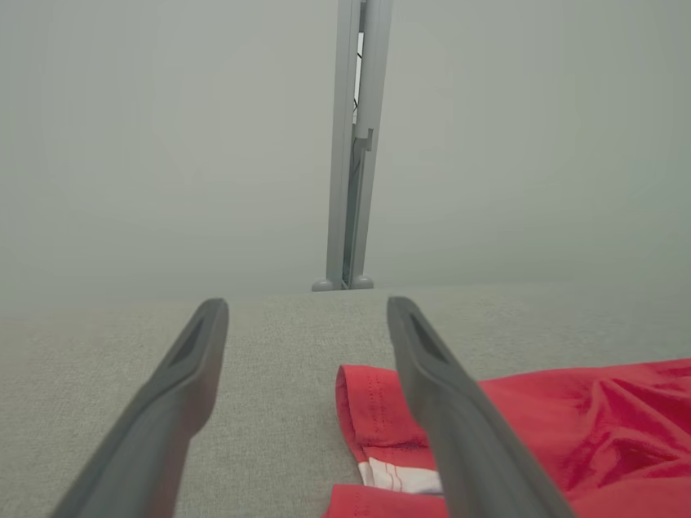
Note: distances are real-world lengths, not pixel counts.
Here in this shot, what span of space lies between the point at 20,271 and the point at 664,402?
83.2cm

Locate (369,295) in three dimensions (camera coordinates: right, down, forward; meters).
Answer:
(0.025, 0.040, 0.437)

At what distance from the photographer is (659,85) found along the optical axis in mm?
711

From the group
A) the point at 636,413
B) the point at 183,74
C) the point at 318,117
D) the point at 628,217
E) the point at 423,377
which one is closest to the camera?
the point at 423,377

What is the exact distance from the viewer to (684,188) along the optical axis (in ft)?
2.683

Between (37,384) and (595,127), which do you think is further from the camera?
(595,127)

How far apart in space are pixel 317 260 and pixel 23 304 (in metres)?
0.523

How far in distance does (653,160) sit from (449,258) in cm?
41.5

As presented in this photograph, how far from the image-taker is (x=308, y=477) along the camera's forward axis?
0.728 ft

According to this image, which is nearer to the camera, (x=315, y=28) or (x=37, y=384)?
(x=37, y=384)

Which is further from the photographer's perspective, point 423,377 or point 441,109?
point 441,109

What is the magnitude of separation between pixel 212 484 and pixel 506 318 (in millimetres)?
300

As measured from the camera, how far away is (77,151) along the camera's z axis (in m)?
0.570

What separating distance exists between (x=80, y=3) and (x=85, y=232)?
1.093ft

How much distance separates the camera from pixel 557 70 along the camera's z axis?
667 millimetres

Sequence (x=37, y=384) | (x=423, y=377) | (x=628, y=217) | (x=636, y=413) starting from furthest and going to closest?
(x=628, y=217)
(x=37, y=384)
(x=636, y=413)
(x=423, y=377)

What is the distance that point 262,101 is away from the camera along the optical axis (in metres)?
0.596

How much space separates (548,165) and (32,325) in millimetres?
796

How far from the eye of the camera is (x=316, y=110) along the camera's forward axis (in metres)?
0.618

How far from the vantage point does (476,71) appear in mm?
646

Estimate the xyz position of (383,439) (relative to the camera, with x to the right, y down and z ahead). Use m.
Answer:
(0.021, 0.101, 0.228)

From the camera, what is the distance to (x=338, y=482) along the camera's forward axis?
0.220 meters

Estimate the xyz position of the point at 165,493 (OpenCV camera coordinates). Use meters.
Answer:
(-0.029, 0.038, 0.063)
